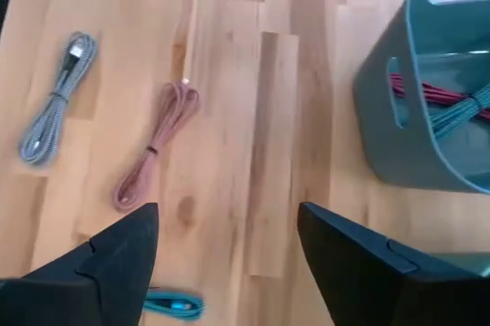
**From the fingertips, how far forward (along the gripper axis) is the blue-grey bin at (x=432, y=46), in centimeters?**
Around 26.0 centimetres

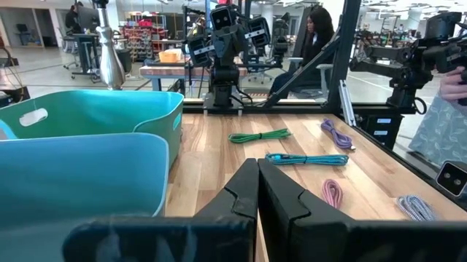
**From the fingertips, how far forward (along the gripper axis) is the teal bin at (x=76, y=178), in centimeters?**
Around 16.0 centimetres

